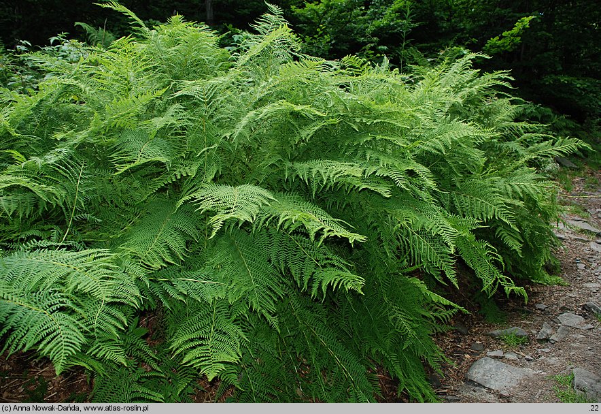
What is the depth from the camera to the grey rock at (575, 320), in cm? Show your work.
Opposite edges: (557, 317), (593, 327)
True span across the view ≈ 24.5 cm
Apparent span = √((593 - 557)² + (327 - 317)²) = 37 px
Focal length ≈ 440 px
Depth = focal length · true span / apparent span = 440 · 24.5 / 37 = 291.4 cm
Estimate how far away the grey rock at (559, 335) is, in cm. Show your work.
Opposite edges: (566, 327), (552, 343)
True span across the view ≈ 12.9 cm
Apparent span = √((566 - 552)² + (343 - 327)²) = 21 px
Depth = focal length · true span / apparent span = 440 · 12.9 / 21 = 270.3 cm
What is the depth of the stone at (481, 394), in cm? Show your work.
Opposite edges: (459, 394), (496, 395)
True span across the view ≈ 18.4 cm
Apparent span = √((496 - 459)² + (395 - 394)²) = 37 px
Depth = focal length · true span / apparent span = 440 · 18.4 / 37 = 218.8 cm
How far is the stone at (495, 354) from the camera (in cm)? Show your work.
Opposite edges: (485, 355), (503, 353)
True span across the view ≈ 10.4 cm
Apparent span = √((503 - 485)² + (355 - 353)²) = 18 px
Depth = focal length · true span / apparent span = 440 · 10.4 / 18 = 254.2 cm
